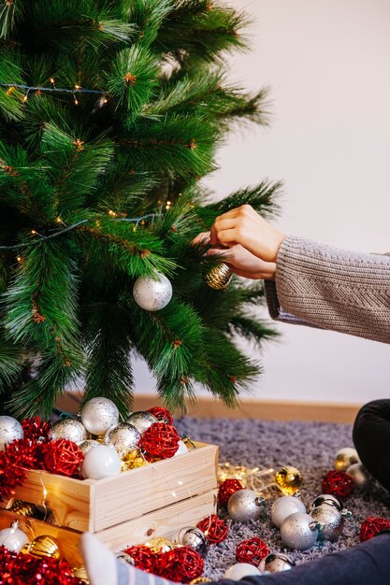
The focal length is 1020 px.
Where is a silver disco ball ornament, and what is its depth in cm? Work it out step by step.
Location: (152, 292)
Endpoints: (134, 297), (171, 286)
Span in the image = √((171 − 134)² + (297 − 286)²) = 39 px
Actual span ≈ 6.1 cm
Distance from the camera = focal length × actual span / span in the image = 1020 × 6.1 / 39 = 159.5 cm
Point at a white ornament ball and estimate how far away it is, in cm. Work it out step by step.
Location: (101, 463)
Endpoints: (81, 469), (119, 457)
Span in the image = √((119 − 81)² + (469 − 457)²) = 40 px
Actual span ≈ 5.8 cm
Distance from the camera = focal length × actual span / span in the image = 1020 × 5.8 / 40 = 147.9 cm
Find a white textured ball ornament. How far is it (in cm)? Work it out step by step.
Location: (99, 415)
Endpoints: (85, 427), (113, 403)
Span in the image = √((113 − 85)² + (427 − 403)²) = 37 px
Actual span ≈ 5.9 cm
Distance from the camera = focal length × actual span / span in the image = 1020 × 5.9 / 37 = 162.6 cm
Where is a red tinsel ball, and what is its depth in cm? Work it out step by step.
Location: (180, 564)
Endpoints: (156, 564), (204, 564)
Span in the image = 204 − 156 = 48 px
Actual span ≈ 6.8 cm
Distance from the camera = focal length × actual span / span in the image = 1020 × 6.8 / 48 = 144.5 cm
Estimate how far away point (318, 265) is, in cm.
165.2
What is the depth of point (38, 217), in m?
1.579
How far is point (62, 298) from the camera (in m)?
1.562
